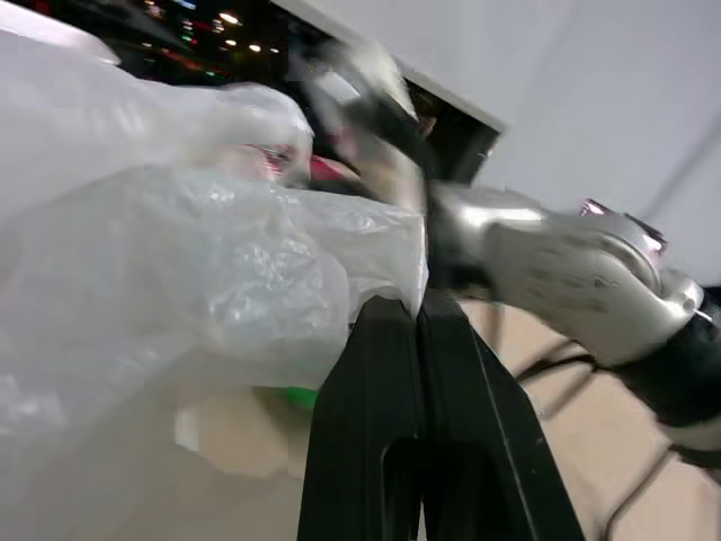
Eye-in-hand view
deeper object, the surface at (184, 228) vs the surface at (607, 505): The surface at (607, 505).
the surface at (311, 240) / the surface at (607, 505) distance: 33 centimeters.
shallower of the surface at (526, 301) and the surface at (204, 200): The surface at (204, 200).
the surface at (311, 240) distance to camera: 10 centimeters.
the surface at (184, 228)–the surface at (248, 308) distance: 2 centimeters.
camera range to the surface at (248, 308): 9 centimeters.
Distance (the surface at (526, 301), the surface at (304, 244)): 17 centimeters.
